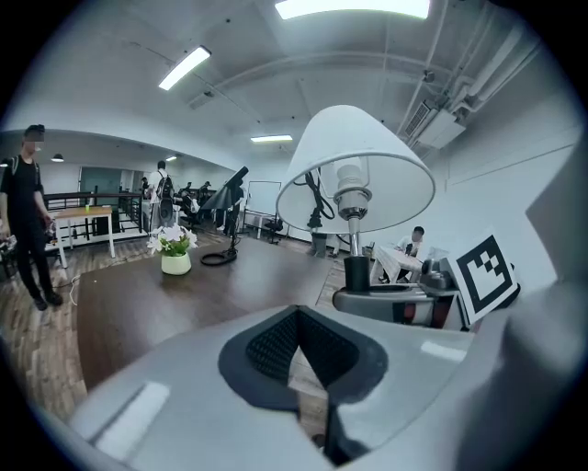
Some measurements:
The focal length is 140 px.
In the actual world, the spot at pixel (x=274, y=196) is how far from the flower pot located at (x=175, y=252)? About 318.0 cm apart.
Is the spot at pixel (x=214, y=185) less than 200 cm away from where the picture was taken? nope
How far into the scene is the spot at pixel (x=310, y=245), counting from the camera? 435.1 cm or so.
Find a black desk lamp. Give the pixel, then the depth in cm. (x=228, y=198), 63.8 cm
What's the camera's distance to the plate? I can't answer that: there isn't a plate in the photo.
